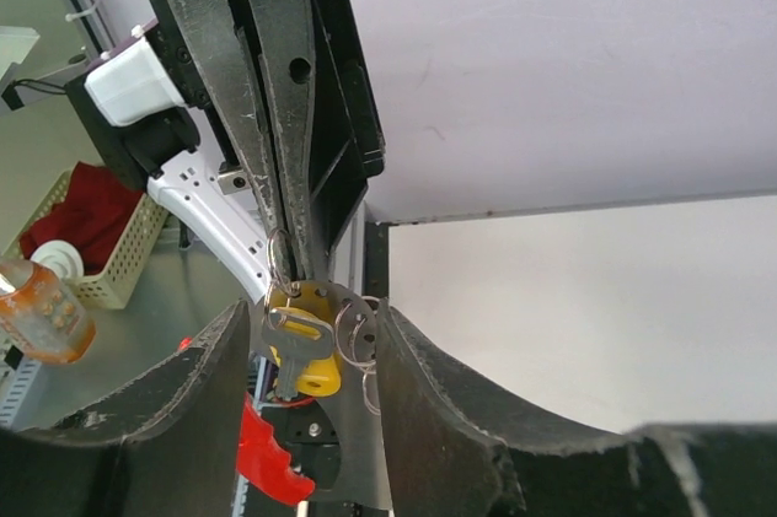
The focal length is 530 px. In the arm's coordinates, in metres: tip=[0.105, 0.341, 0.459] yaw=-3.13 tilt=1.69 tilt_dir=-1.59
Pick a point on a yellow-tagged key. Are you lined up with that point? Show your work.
Yellow-tagged key: at (314, 375)
Spot straight below the gripper: (328, 368)
Error right in the image ≈ -0.006 m
Error up in the image ≈ 0.003 m
Image right, in the arm's axes = (cos(yaw), sin(yaw)) = (cos(-3.13), sin(-3.13)) = (-1.000, -0.012)
Image up, in the arm's axes = (-sin(yaw), cos(yaw)) = (0.012, -1.000)
Move = error right × image right + error up × image up = -0.006 × (-1.000, -0.012) + 0.003 × (0.012, -1.000) = (0.006, -0.003) m
Target = tip + move = (0.105, 0.341) + (0.006, -0.003) = (0.111, 0.338) m
Length of the move = √(0.006² + (-0.003)²) = 0.007 m
Lined up (within 0.02 m)? 0.007 < 0.02, so yes
